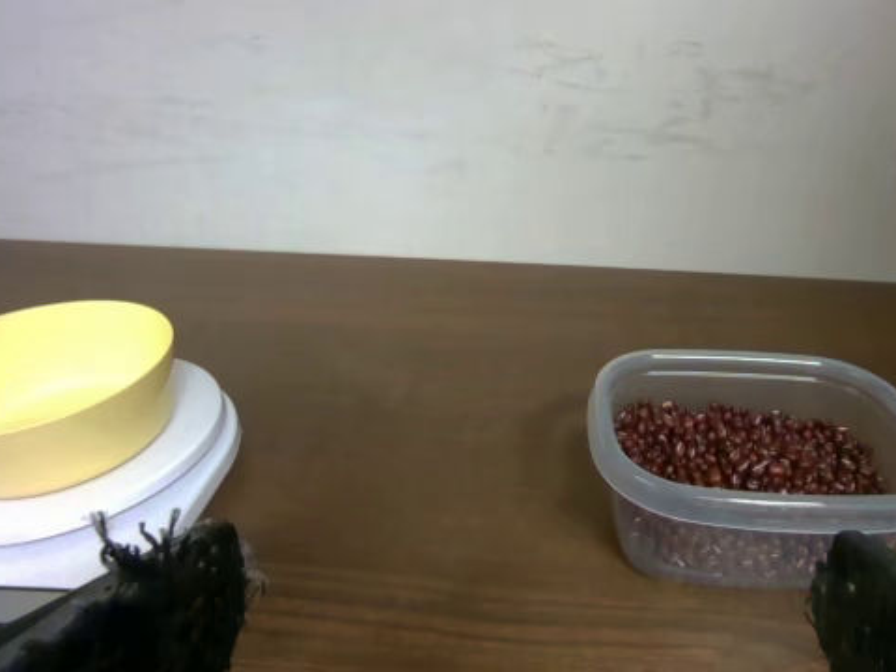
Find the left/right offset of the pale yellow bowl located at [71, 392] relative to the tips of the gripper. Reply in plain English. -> 26.2 centimetres left to line up with the pale yellow bowl.
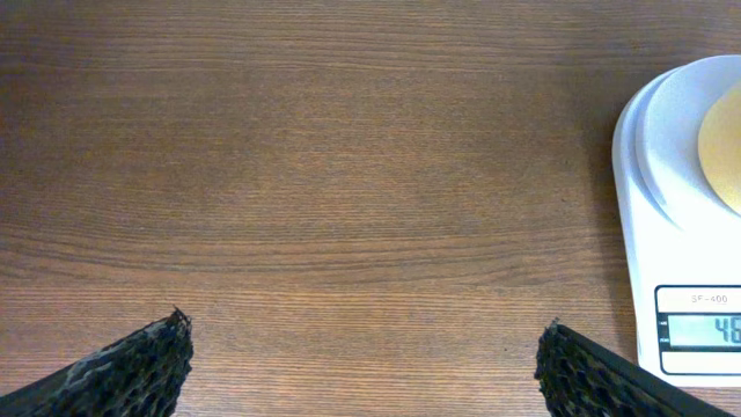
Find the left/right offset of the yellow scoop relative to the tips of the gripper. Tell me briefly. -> 20.1 centimetres right to line up with the yellow scoop.
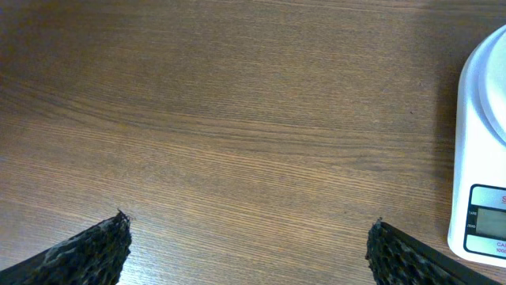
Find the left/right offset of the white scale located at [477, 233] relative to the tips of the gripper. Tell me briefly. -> 18.1 centimetres right to line up with the white scale.
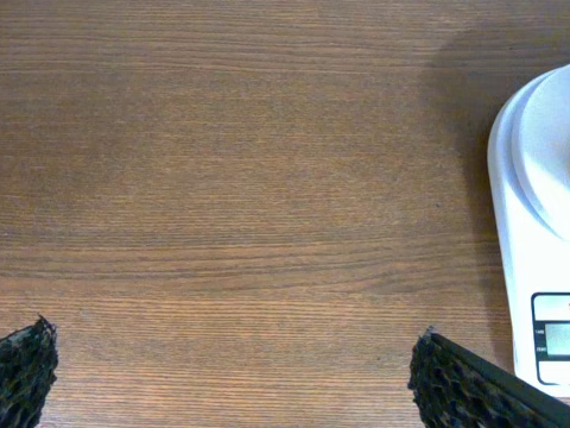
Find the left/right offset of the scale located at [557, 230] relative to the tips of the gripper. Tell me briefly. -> 20.1 centimetres right to line up with the scale.
